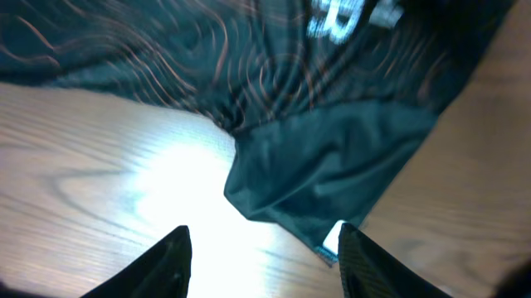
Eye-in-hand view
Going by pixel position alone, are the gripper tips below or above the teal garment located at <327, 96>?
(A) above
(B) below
B
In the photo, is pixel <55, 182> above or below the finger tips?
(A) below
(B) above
B
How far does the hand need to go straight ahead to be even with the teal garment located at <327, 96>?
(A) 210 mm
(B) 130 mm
A
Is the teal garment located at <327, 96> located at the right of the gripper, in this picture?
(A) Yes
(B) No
A
